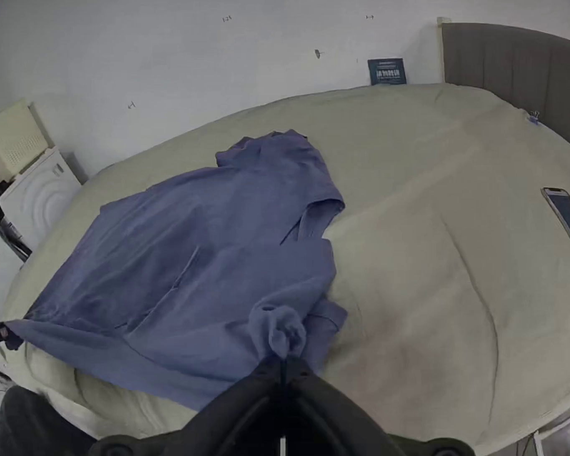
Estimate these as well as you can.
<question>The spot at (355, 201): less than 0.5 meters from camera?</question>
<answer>Yep.</answer>
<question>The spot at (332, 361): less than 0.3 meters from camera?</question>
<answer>Yep.</answer>
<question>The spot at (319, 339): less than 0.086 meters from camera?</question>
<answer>Nope.</answer>
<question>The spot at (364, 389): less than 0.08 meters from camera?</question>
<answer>Nope.</answer>
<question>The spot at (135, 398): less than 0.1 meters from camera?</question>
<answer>Nope.</answer>
